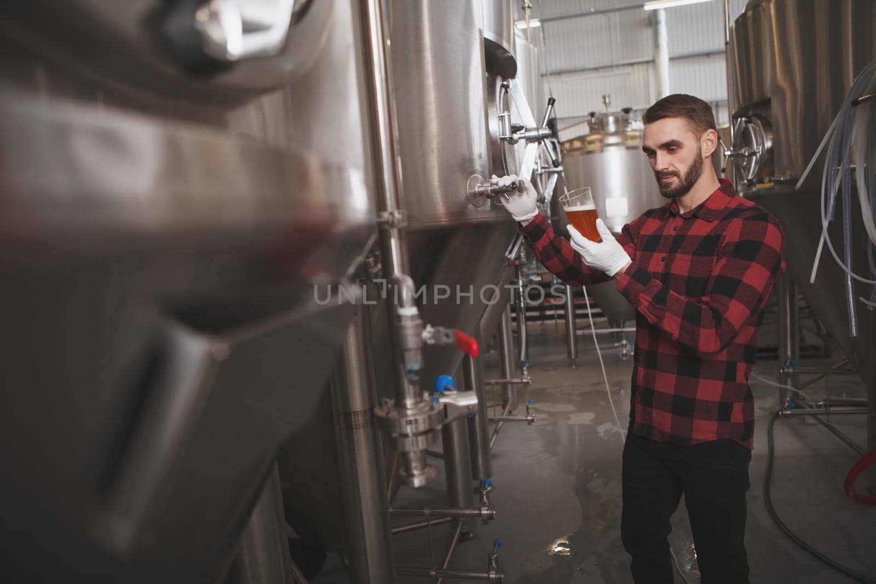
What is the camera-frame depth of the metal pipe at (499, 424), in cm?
303.9
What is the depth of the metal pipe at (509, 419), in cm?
296.1
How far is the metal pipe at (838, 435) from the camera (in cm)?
257.6
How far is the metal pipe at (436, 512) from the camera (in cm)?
173.9
